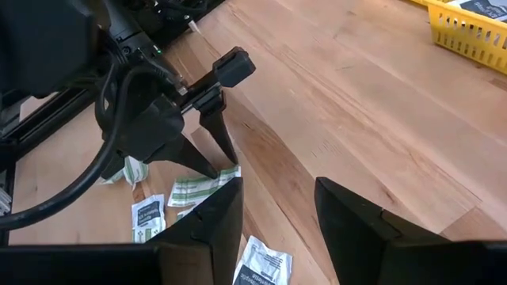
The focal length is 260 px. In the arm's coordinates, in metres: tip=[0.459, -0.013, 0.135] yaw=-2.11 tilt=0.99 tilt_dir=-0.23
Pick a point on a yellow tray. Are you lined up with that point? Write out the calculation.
Yellow tray: pixel (467, 32)
Spot straight below the gripper: (339, 244)
Offset right in the picture ≈ 0.142 m
Offset up in the picture ≈ 0.157 m
Picture right, in the arm's axes = (cos(yaw), sin(yaw)) = (cos(-2.11), sin(-2.11)) = (-0.513, -0.858)
Picture up, in the arm's axes = (-sin(yaw), cos(yaw)) = (0.858, -0.513)
Move = offset right · picture right + offset up · picture up = 0.142 · (-0.513, -0.858) + 0.157 · (0.858, -0.513) = (0.062, -0.202) m
Target = tip + move = (0.459, -0.013) + (0.062, -0.202) = (0.521, -0.215) m
Distance to move = √(0.062² + (-0.202)²) = 0.211 m
Lined up (within 0.02 m)? 0.211 ≥ 0.02, so no
